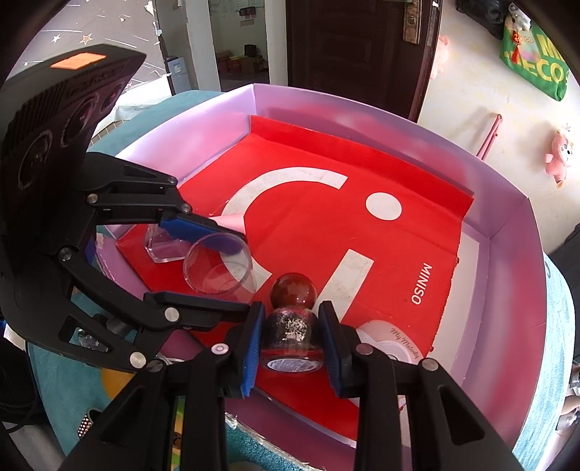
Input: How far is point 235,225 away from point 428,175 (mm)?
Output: 169 mm.
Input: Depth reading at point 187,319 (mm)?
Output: 96 mm.
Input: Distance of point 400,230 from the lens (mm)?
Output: 163 mm.
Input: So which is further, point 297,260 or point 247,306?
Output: Point 297,260.
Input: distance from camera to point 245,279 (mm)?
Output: 124 mm.
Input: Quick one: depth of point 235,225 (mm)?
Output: 154 mm.
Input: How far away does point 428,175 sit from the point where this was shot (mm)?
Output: 162 mm.
